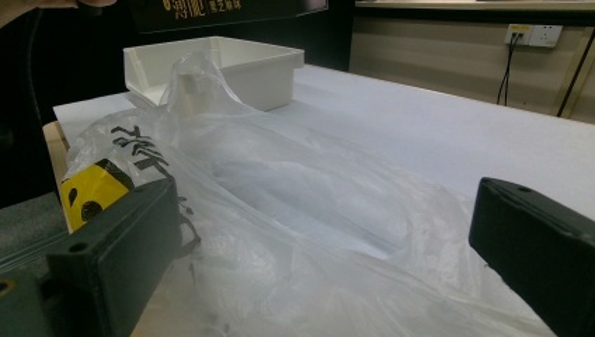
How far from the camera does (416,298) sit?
7.29 inches

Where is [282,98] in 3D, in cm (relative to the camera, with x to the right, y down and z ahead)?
(-2.2, -10.9, 48.0)

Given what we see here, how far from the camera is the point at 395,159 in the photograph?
1.082 ft

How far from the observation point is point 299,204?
0.888ft

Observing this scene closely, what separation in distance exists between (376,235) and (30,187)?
1507 millimetres

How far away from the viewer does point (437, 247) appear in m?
0.218

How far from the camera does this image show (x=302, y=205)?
26.8 centimetres

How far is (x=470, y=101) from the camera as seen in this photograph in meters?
0.464

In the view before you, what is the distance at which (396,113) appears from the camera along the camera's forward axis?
44.1 centimetres

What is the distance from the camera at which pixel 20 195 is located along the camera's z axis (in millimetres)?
1216

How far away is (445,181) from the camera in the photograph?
29.0 centimetres

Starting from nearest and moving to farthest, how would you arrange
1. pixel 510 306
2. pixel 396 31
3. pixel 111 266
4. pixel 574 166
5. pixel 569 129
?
pixel 111 266 → pixel 510 306 → pixel 574 166 → pixel 569 129 → pixel 396 31

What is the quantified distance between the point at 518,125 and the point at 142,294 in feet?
1.498

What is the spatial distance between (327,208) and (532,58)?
1.454 m

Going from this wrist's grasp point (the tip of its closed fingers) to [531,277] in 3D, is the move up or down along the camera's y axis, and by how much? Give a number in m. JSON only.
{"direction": "down", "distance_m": 0.019}

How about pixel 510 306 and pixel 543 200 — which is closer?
pixel 543 200

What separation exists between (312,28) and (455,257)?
4.321ft

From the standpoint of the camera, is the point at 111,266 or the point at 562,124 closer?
the point at 111,266

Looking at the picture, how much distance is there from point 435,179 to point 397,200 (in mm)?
55

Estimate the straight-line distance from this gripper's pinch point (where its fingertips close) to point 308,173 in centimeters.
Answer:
20.0

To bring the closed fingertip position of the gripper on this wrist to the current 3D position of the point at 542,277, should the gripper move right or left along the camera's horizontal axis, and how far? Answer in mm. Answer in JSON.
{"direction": "right", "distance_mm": 47}

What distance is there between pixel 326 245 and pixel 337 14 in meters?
1.388

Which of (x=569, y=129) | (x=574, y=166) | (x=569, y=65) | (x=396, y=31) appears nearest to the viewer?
(x=574, y=166)

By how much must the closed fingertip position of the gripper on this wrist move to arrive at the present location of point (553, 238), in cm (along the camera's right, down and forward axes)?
(4.6, 0.8, -4.7)

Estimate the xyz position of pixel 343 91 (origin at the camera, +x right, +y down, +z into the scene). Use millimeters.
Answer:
(81, -134, 536)

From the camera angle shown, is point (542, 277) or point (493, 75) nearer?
point (542, 277)

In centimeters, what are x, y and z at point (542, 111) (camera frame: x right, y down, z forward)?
(106.2, -24.5, 131.0)
